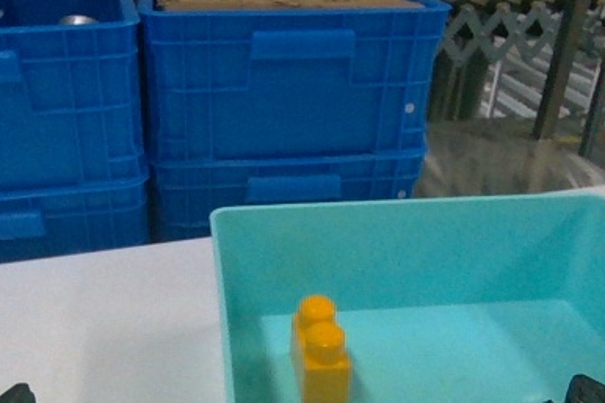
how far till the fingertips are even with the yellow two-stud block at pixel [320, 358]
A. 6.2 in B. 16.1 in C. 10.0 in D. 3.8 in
C
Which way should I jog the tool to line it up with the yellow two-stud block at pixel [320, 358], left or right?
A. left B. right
B
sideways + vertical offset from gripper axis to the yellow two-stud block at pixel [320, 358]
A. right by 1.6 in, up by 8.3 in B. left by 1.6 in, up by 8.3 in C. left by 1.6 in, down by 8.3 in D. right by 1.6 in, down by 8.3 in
D
